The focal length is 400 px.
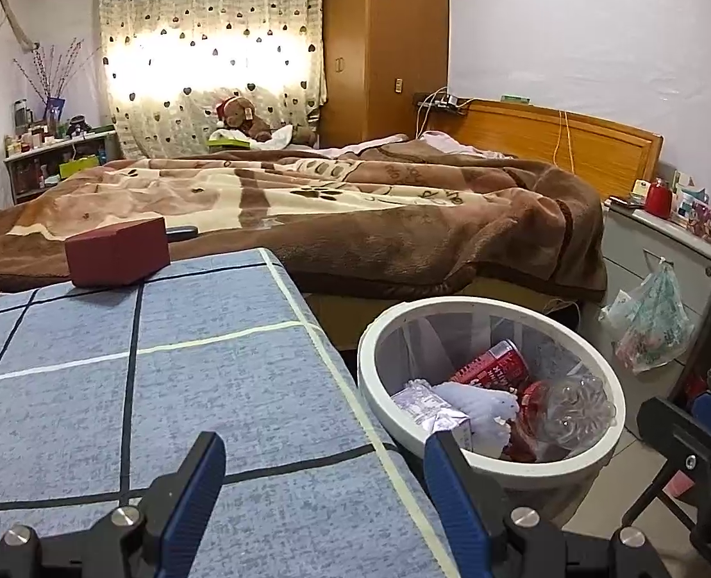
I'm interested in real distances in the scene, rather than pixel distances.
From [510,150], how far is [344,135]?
43.09 inches

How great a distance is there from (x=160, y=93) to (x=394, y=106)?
60.10 inches

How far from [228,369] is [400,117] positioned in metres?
2.159

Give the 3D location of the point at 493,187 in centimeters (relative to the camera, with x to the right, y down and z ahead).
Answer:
(42.1, -31.6, 112.4)

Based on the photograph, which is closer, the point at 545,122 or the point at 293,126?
the point at 545,122

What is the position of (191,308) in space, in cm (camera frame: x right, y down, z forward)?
(-16.6, 1.8, 37.6)

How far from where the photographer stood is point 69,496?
16.5 centimetres

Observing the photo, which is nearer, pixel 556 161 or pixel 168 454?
pixel 168 454

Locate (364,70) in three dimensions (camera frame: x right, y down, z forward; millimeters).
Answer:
(72, -1228, 1979)

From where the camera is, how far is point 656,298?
0.768m

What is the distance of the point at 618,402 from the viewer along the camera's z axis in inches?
10.55

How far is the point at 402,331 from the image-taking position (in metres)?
0.383

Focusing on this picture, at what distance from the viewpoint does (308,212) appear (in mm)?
917

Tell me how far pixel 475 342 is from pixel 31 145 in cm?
259.2

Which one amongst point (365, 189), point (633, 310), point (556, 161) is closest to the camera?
point (633, 310)

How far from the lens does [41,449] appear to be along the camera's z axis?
19.2cm

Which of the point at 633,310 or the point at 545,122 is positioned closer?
the point at 633,310

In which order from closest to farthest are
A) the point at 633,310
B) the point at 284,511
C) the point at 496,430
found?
the point at 284,511 < the point at 496,430 < the point at 633,310

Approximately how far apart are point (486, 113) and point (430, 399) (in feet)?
6.176

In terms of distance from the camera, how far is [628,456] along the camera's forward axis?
2.644ft

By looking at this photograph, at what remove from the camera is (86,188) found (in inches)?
43.88

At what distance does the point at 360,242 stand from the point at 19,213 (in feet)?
2.840

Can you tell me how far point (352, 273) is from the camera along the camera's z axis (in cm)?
73.4
